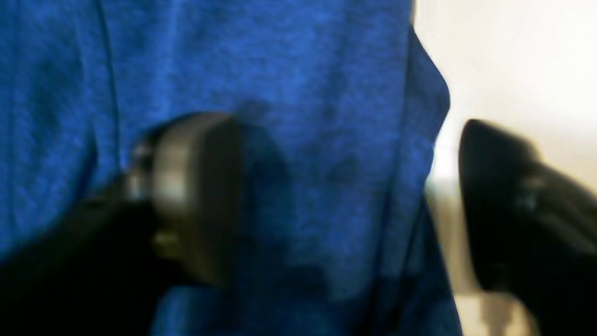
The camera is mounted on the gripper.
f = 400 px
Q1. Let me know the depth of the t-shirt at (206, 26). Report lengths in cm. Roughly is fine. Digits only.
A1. 11

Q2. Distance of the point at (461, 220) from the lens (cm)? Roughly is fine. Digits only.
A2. 10

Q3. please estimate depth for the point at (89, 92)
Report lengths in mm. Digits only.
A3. 123

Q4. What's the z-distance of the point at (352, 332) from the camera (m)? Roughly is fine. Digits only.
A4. 0.11

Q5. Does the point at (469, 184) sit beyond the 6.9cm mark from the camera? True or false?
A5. true

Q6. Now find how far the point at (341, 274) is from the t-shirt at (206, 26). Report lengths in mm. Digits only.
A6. 76

